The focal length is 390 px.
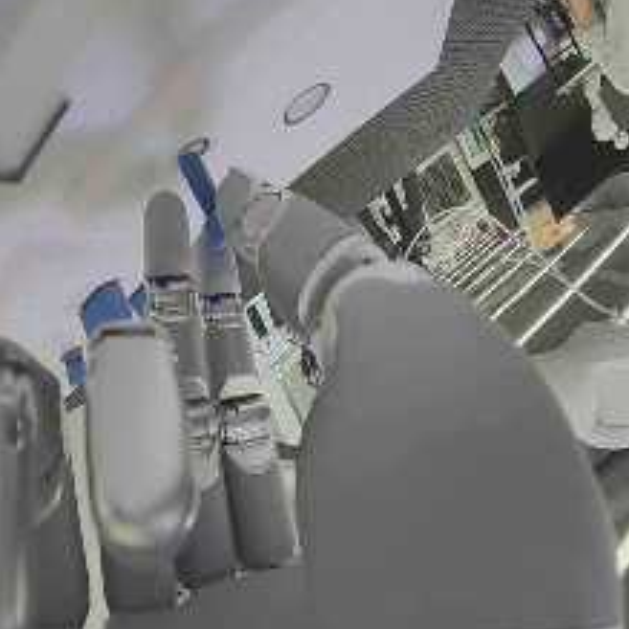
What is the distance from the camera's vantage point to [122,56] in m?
0.072

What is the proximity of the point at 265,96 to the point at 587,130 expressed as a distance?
10.542ft

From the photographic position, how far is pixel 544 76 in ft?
6.987

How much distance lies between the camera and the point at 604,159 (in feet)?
8.167

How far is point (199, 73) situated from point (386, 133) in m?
0.241

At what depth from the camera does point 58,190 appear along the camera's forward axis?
9.6cm

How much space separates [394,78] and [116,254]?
16.5 centimetres

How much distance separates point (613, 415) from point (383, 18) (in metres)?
0.429

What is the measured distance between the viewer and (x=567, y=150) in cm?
241.9

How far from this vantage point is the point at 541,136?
2.361 m

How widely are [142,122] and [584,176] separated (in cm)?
332.0

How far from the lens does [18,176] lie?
0.195 feet

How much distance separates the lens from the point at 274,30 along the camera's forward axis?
10.2 centimetres

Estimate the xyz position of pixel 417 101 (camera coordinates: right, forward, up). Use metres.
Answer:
(0.082, 0.287, 0.136)

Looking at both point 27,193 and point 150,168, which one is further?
point 150,168

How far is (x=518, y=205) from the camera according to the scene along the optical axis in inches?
121.97

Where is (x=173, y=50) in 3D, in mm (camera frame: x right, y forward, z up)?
(-33, 82, 51)

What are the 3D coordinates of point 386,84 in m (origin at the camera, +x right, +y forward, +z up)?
(0.040, 0.202, 0.103)

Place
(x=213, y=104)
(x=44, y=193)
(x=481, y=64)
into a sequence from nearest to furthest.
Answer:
(x=44, y=193) < (x=213, y=104) < (x=481, y=64)

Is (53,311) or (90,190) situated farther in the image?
(53,311)

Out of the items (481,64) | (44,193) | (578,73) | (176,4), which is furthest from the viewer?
(578,73)

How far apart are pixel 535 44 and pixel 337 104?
258.5cm

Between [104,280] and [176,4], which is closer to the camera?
[176,4]
